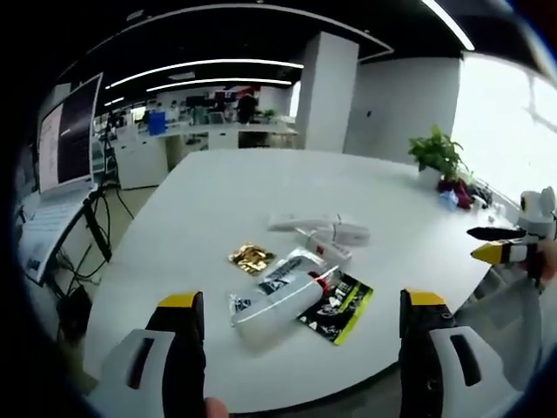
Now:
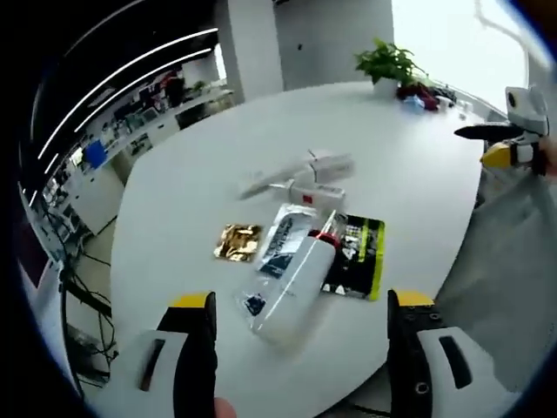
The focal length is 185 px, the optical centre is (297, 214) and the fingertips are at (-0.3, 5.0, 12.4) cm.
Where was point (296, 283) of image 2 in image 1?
[283, 304]
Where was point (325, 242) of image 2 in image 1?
[317, 283]
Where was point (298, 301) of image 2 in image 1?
[278, 315]
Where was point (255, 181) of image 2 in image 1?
[285, 220]
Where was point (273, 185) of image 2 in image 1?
[298, 229]
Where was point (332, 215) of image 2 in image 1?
[333, 269]
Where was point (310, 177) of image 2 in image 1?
[329, 234]
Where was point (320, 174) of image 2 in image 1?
[338, 236]
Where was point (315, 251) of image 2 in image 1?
[309, 288]
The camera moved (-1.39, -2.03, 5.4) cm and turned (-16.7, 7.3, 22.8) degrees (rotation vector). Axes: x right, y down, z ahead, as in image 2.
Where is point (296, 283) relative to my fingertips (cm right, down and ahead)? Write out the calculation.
In image 1: (283, 304)
Lens distortion: too large to triangulate
Depth by eye ≈ 17.3 cm
Right of the camera ≈ -0.1 cm
Down from the camera ≈ 6.7 cm
Offset = (right, down, depth) - fingertips = (-0.1, 6.7, 17.3) - (-0.3, 5.0, 12.4) = (0.2, 1.7, 4.9) cm
Between the fingers? no
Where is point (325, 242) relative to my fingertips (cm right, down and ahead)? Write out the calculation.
In image 1: (317, 283)
Lens distortion: too large to triangulate
Depth by eye ≈ 19.7 cm
Right of the camera = (x - centre x) * depth / focal length = (325 - 297) * 19.7 / 185 = 3.0 cm
Down from the camera = (y - centre y) * depth / focal length = (242 - 214) * 19.7 / 185 = 3.0 cm
Offset = (right, down, depth) - fingertips = (3.0, 3.0, 19.7) - (-0.3, 5.0, 12.4) = (3.3, -2.0, 7.3) cm
Between the fingers? no
